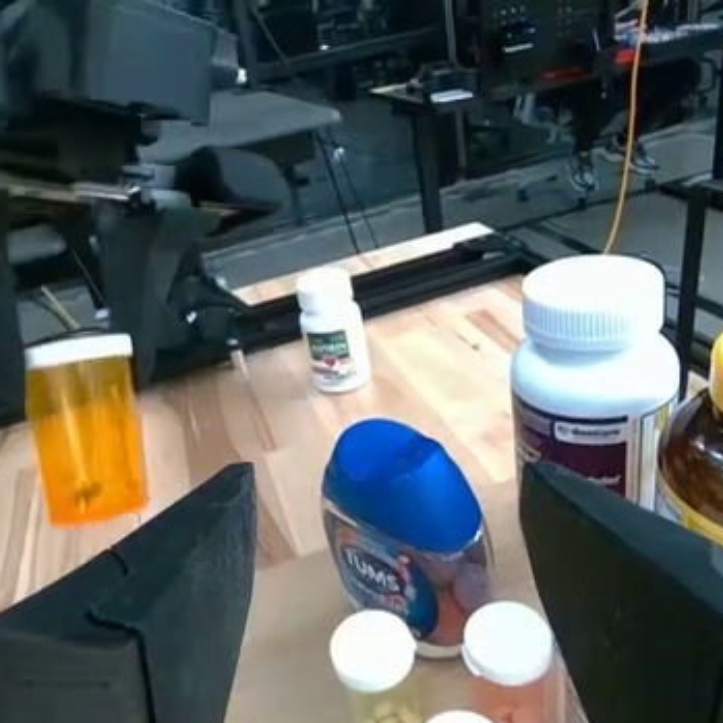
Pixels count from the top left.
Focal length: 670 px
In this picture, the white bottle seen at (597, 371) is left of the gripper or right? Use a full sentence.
With respect to the fingers, the white bottle seen at (597, 371) is located on the right.

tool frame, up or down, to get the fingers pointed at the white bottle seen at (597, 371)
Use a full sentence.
For pointing at the white bottle seen at (597, 371), the required vertical shift in the end effector's frame is down.

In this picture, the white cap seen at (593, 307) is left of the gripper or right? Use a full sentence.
With respect to the fingers, the white cap seen at (593, 307) is located on the right.

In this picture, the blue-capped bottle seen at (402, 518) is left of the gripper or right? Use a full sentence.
With respect to the fingers, the blue-capped bottle seen at (402, 518) is located on the right.

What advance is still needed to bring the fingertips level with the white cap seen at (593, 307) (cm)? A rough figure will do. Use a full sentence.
The approach-axis offset between the TCP and the white cap seen at (593, 307) is 13 cm.

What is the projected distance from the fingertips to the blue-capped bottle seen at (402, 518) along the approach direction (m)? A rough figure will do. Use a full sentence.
Depth-wise, along the approach, the blue-capped bottle seen at (402, 518) lies in front of the fingers by 0.10 m.

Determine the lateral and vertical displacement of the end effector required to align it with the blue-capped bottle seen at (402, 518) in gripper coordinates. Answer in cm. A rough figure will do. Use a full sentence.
The in-plane displacement from the gripper axis to the blue-capped bottle seen at (402, 518) amounts to 1 cm to the right and 7 cm down.

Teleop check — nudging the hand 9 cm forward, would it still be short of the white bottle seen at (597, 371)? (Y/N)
Y

